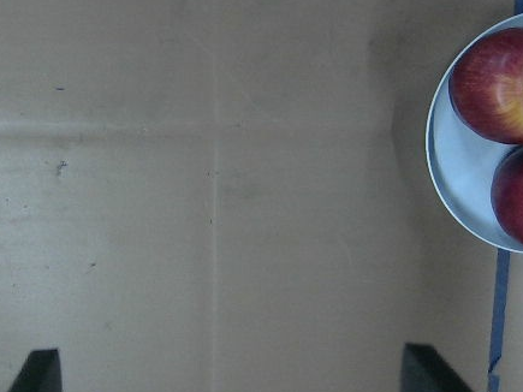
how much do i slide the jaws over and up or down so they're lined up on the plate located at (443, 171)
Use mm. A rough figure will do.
right: 182 / up: 22
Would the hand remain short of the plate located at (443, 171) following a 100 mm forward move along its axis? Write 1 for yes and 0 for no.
1
